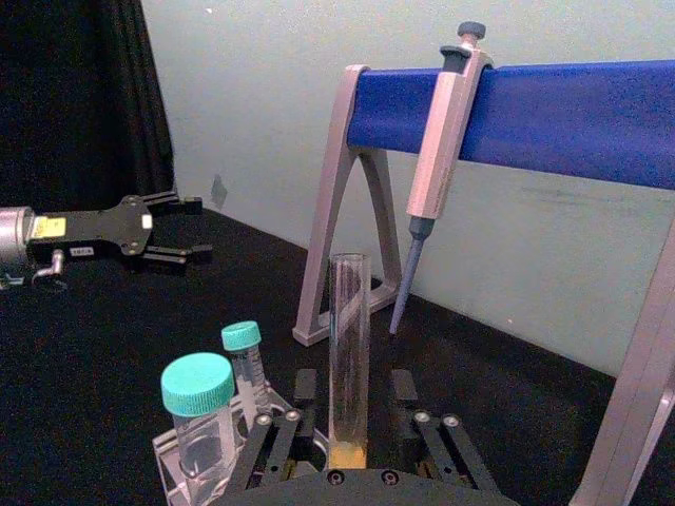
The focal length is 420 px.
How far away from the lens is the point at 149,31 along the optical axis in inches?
35.03

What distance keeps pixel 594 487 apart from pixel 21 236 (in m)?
0.457

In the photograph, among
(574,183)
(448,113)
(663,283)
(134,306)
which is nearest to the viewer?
(663,283)

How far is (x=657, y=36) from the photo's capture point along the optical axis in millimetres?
305

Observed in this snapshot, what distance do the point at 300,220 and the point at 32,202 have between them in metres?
0.615

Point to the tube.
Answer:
(348,358)

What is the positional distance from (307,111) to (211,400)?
0.495 metres

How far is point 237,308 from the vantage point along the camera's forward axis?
20.03 inches

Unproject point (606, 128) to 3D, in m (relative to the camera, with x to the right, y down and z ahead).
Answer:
(0.159, -0.074, 0.241)

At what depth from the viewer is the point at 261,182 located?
746mm

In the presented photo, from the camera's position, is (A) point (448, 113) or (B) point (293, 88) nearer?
(A) point (448, 113)

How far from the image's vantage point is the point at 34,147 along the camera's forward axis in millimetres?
851

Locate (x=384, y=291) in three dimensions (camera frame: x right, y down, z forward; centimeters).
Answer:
(6.1, 4.7, 51.5)

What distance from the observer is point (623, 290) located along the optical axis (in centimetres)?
36.5

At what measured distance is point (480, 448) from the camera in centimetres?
31.2

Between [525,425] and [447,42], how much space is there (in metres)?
0.368

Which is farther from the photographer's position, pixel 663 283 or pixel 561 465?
pixel 561 465

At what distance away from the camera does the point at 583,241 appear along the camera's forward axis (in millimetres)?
378
